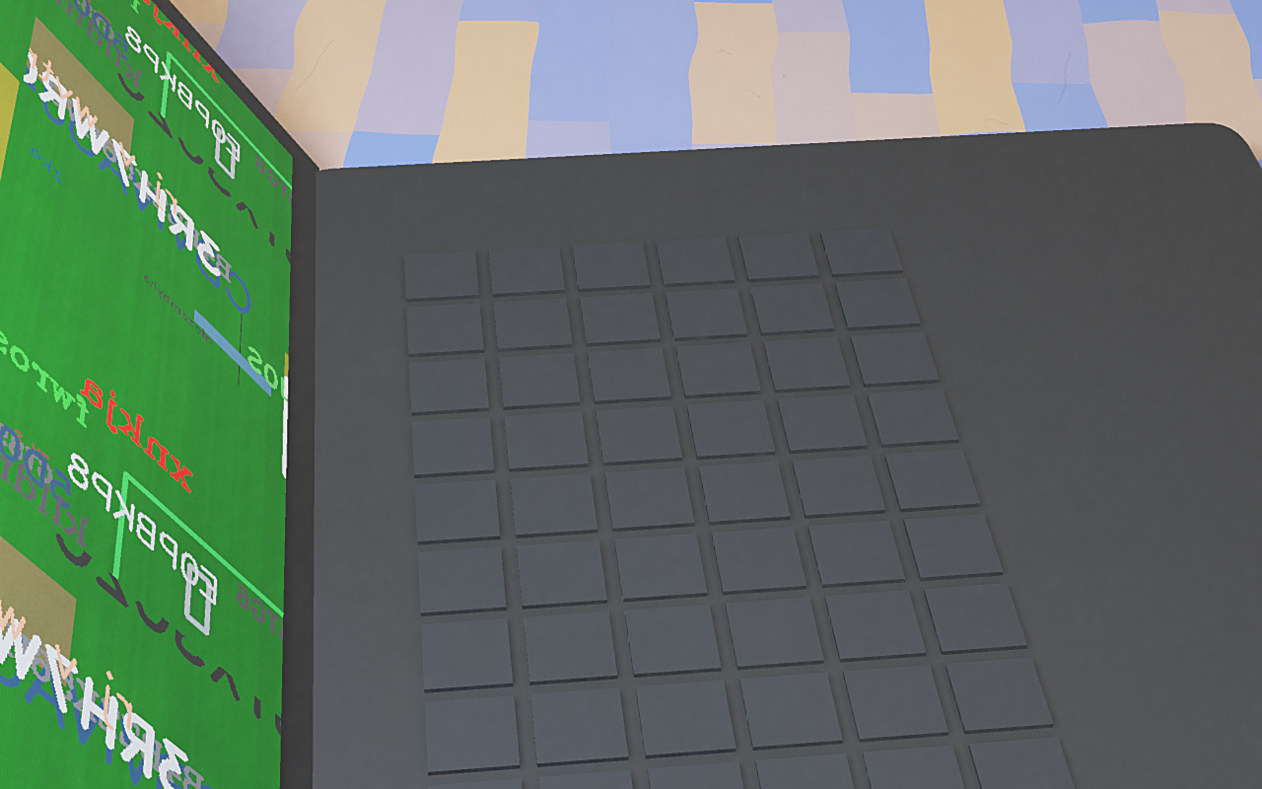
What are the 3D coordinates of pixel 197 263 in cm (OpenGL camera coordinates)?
(-8.6, 2.6, -43.0)

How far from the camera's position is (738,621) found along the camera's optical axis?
403 millimetres

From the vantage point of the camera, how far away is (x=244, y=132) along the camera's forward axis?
0.48 m

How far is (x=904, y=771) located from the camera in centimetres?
37.6

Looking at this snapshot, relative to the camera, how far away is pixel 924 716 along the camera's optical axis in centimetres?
38.6

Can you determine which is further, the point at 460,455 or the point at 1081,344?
the point at 1081,344

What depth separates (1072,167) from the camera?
1.698 feet

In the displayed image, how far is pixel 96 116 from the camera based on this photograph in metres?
0.42

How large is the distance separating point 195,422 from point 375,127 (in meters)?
0.17

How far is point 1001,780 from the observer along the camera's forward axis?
375mm

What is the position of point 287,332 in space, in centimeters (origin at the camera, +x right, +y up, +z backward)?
(-7.2, 1.3, -45.3)

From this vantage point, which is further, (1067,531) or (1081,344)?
(1081,344)

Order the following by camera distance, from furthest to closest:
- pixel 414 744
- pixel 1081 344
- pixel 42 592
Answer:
1. pixel 1081 344
2. pixel 414 744
3. pixel 42 592

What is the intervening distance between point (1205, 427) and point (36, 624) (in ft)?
0.80

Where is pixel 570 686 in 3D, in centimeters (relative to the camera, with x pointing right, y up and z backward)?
(-1.1, -5.3, -39.1)

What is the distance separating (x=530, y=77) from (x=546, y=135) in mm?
28

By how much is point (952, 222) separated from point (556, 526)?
0.445ft

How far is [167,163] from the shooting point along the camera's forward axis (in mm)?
440

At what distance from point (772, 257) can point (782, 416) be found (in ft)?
0.18

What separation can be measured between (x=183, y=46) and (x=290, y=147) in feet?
0.13

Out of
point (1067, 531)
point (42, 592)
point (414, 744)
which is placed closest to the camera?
point (42, 592)

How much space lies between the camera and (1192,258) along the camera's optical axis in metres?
0.49

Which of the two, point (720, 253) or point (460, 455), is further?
point (720, 253)
